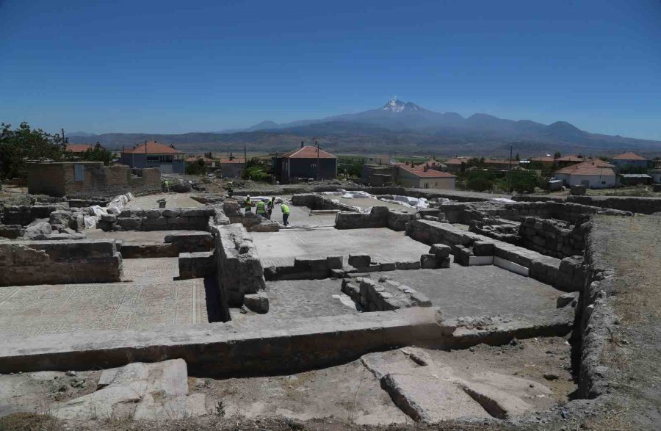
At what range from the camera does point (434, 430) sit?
3.70 metres

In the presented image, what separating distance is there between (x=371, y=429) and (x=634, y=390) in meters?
2.27

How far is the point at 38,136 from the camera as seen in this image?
38.6 m

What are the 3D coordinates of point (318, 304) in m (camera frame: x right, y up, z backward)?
(-0.23, -1.69, -9.15)

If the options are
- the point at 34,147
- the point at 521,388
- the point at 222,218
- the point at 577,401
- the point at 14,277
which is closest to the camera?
the point at 577,401

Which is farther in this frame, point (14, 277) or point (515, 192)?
point (515, 192)

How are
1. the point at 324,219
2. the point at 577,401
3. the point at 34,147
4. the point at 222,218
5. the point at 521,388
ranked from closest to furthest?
the point at 577,401 → the point at 521,388 → the point at 222,218 → the point at 324,219 → the point at 34,147

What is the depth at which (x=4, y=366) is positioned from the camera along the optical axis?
16.8ft

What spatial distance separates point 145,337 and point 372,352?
280cm

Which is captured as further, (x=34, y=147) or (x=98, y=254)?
(x=34, y=147)

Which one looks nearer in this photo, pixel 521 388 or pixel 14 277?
pixel 521 388

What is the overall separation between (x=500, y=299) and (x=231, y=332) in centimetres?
554

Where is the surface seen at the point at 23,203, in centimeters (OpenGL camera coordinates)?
(-1450, 59, -2277)

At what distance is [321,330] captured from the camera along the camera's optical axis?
240 inches

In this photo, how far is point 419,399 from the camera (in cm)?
465

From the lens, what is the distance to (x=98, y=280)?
11.4 m

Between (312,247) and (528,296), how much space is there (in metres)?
7.08

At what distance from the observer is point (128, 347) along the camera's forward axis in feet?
17.8

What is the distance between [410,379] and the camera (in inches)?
203

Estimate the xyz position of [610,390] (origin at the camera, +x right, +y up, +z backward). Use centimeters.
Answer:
(238, -149, -408)

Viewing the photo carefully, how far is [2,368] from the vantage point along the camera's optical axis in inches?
201

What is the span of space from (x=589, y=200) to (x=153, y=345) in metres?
23.7

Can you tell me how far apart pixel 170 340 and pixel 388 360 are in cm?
263
